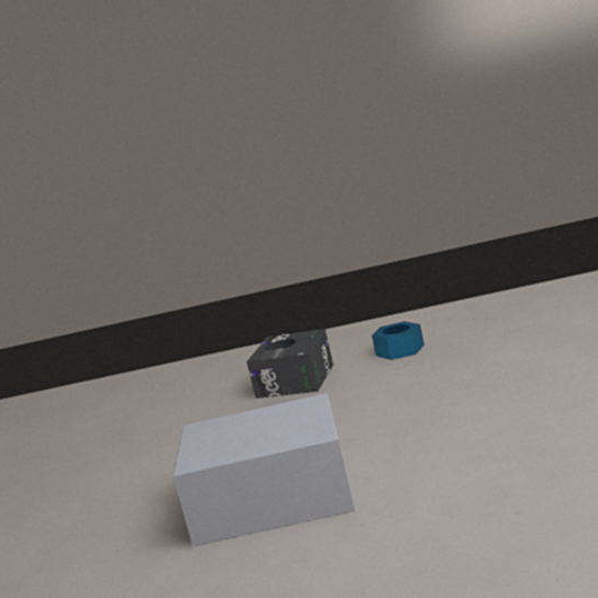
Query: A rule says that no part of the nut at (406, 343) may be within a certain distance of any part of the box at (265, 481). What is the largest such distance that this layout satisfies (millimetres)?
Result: 181
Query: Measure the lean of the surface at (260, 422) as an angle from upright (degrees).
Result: 90
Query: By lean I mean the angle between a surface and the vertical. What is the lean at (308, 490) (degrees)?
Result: 0
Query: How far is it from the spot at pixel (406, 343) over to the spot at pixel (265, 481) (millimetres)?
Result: 277
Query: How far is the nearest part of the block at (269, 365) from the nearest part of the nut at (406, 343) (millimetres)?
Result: 38
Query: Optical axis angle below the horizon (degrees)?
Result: 14
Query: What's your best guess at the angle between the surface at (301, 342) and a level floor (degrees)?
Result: 1
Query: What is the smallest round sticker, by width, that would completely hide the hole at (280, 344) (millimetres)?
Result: 28
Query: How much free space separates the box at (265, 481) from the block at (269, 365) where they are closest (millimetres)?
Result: 135
